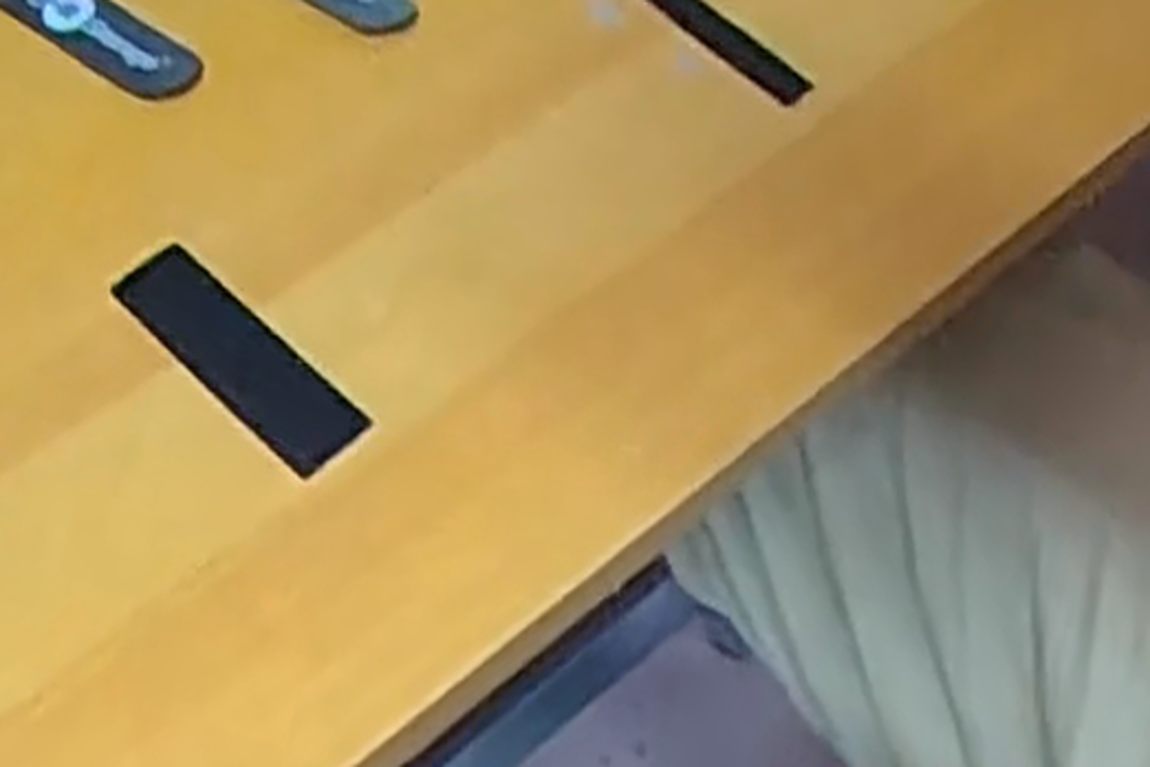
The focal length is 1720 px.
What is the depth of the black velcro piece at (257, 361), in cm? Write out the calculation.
Opposite edges: (139, 264), (340, 453)
Real size ≈ 5.9 cm
Size in the image = √((340 − 139)² + (453 − 264)²) = 276 px
Distance = focal length × real size / size in the image = 1720 × 5.9 / 276 = 36.8 cm
